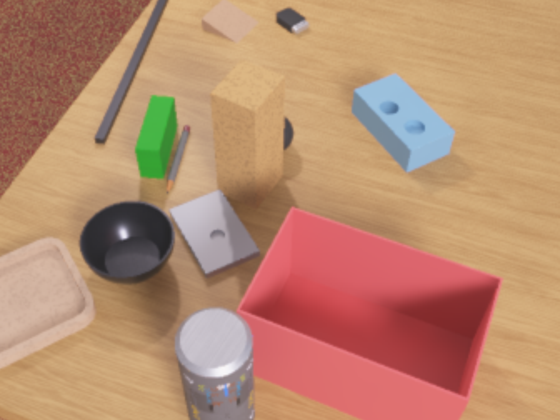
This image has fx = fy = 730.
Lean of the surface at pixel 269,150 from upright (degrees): 0
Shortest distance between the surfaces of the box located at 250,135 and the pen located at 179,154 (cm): 4.6
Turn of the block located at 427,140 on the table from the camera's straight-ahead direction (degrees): 31
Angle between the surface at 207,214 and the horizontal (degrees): 0
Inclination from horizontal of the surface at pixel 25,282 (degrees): 0
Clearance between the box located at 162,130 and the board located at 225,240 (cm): 4.6
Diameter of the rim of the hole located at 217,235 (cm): 1.4
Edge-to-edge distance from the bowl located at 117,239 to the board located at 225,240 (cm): 2.0
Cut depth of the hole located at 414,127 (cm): 0.8
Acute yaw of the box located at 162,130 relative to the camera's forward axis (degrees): 5
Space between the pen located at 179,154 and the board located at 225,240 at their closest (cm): 2.3
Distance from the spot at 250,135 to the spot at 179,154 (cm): 14.1
